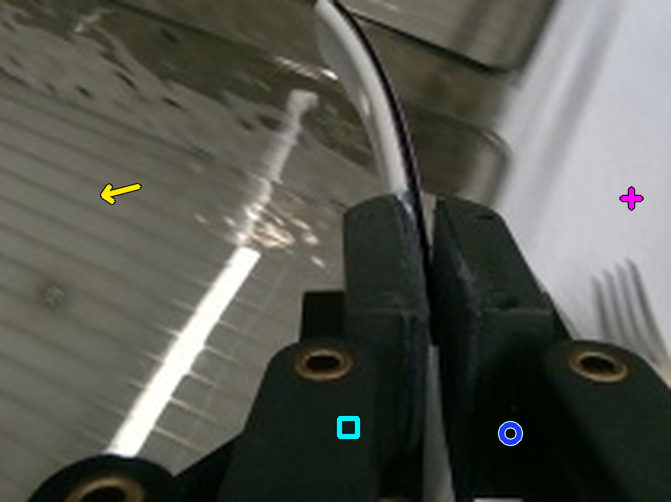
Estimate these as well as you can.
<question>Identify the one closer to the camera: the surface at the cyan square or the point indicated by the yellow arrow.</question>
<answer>the surface at the cyan square</answer>
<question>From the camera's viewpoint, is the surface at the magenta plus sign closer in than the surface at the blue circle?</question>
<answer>no</answer>
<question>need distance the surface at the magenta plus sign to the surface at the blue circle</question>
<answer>223 millimeters</answer>
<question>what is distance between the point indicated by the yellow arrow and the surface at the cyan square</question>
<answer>227 millimeters</answer>
